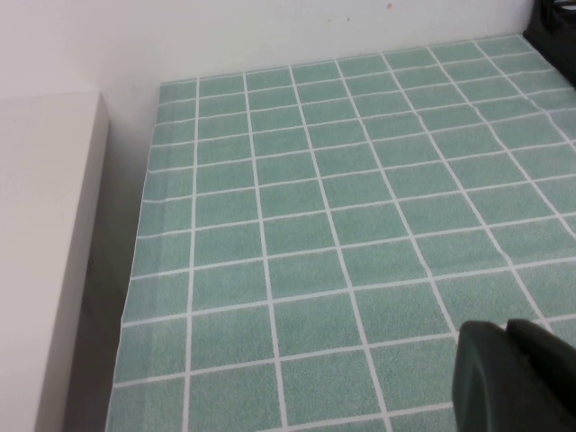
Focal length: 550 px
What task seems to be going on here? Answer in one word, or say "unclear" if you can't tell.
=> Unclear
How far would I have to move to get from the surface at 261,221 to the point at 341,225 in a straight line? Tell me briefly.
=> Somewhere around 6.2 cm.
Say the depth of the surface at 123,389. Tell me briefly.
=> Around 31.5 cm.
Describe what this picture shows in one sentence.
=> A bare green tiled surface with pale grout lines is seen from above, with a white edge along the left, a pale wall at the back, and dark shapes at the lower right and upper right corners.
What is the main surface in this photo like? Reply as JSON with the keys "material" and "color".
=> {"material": "tile", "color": "green"}
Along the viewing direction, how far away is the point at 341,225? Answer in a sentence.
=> The point at 341,225 sits about 41.1 cm away.
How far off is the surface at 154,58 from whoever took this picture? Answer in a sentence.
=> The depth is 57.5 cm.
